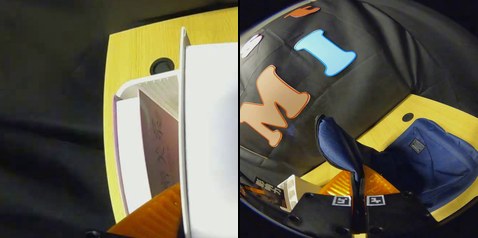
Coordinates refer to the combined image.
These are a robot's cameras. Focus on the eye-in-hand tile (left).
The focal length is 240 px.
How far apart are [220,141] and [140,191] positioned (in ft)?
0.394

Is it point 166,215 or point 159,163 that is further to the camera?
point 159,163

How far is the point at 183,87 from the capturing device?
0.386 ft

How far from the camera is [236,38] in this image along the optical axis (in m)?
0.445

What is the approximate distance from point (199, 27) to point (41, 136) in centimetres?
53.6

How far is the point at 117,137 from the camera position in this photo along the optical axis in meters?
0.229

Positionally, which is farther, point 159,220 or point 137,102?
point 137,102

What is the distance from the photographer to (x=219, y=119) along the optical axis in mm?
107

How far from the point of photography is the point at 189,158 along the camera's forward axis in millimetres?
110

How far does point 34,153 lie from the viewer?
0.624 meters

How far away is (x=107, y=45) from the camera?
0.607m

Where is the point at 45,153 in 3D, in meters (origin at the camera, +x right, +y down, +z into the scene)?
(-0.223, 0.115, 0.649)

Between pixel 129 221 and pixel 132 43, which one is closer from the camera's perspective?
pixel 129 221

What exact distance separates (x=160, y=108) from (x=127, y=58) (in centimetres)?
33.6

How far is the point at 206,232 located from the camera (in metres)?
0.096

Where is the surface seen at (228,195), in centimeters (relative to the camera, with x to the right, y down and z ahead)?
(4.8, 4.4, 9.7)
